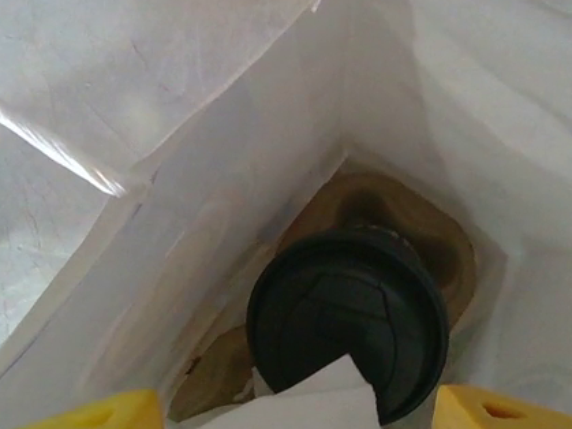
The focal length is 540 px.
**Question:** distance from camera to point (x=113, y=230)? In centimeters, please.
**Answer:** 11.2 cm.

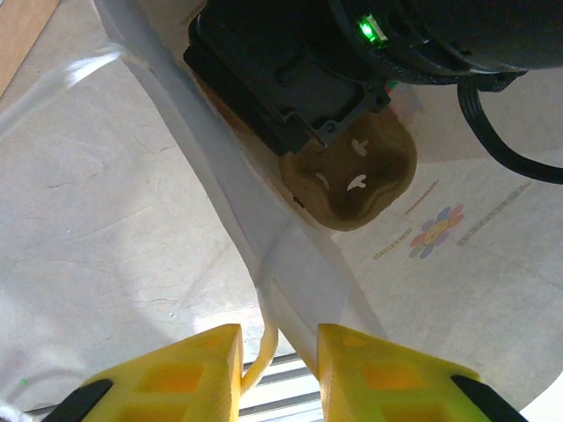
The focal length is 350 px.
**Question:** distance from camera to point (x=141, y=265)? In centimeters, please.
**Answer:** 33.9 cm.

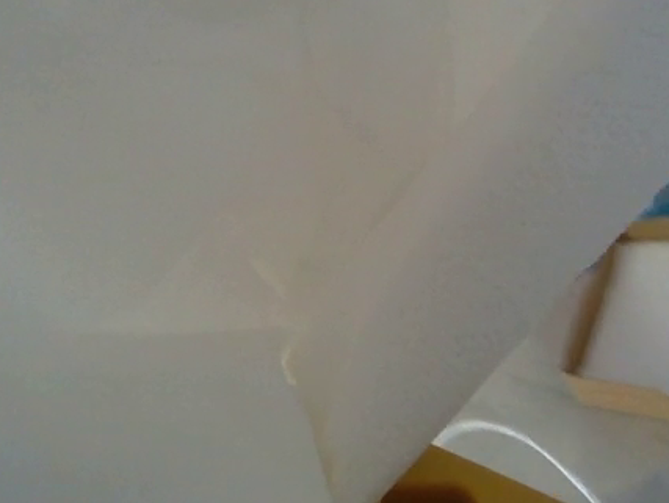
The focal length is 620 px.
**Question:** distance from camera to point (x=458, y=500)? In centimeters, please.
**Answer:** 7.2 cm.

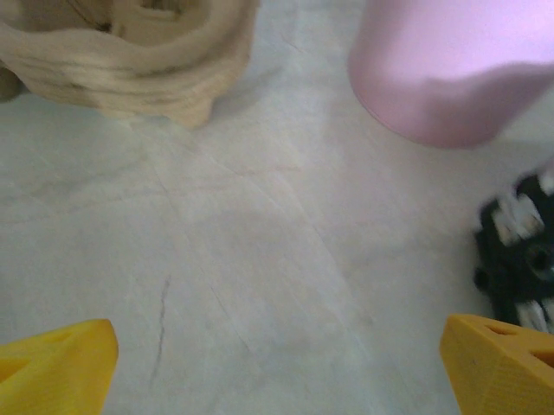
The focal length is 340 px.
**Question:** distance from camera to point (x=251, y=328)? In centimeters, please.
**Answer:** 14.8 cm.

